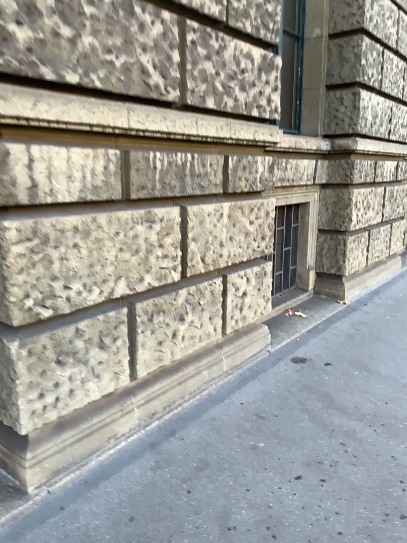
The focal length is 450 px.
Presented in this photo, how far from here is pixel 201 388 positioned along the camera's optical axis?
3.03 meters

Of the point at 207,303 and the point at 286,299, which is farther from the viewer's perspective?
the point at 286,299

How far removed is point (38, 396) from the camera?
2.07 meters

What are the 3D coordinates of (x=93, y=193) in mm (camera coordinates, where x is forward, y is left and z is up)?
(2139, 523, 347)

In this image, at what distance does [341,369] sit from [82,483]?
205cm

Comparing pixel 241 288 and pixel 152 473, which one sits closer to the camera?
pixel 152 473

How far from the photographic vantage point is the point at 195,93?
103 inches

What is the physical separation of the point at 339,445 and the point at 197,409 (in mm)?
862

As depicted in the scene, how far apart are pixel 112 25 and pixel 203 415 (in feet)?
7.15

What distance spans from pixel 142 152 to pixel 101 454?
160cm

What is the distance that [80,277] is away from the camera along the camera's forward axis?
2.14 metres

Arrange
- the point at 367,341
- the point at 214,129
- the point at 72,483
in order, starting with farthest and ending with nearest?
1. the point at 367,341
2. the point at 214,129
3. the point at 72,483

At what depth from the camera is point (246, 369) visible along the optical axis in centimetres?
336

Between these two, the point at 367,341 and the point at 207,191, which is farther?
the point at 367,341

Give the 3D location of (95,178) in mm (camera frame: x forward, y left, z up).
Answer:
(2133, 511, 416)

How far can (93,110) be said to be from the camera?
203cm

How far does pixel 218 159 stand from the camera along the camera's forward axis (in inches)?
115

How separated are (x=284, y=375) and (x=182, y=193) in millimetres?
1562

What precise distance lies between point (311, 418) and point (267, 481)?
66 cm

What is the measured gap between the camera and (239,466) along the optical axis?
90.0 inches

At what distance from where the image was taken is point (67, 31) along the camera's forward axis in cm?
190

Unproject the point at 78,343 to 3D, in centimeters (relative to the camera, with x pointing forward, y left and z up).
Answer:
(219, 61, -38)

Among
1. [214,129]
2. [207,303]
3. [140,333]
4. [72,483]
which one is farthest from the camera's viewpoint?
[207,303]
